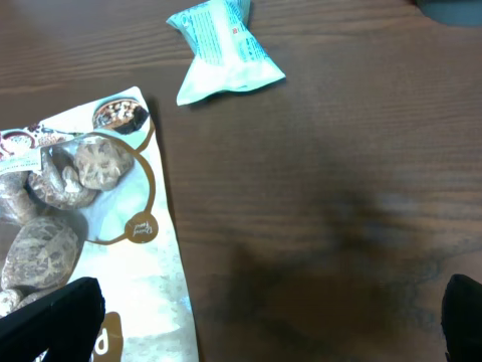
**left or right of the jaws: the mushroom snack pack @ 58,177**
left

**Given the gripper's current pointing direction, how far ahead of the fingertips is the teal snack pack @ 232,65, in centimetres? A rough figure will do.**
20cm

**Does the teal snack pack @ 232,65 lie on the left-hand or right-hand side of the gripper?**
left

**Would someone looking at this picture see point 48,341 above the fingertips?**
no

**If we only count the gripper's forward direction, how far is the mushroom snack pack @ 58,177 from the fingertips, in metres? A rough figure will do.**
0.13m

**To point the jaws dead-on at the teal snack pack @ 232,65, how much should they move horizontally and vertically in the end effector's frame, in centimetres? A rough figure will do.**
2cm to the left / 4cm up

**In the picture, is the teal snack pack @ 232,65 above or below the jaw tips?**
above

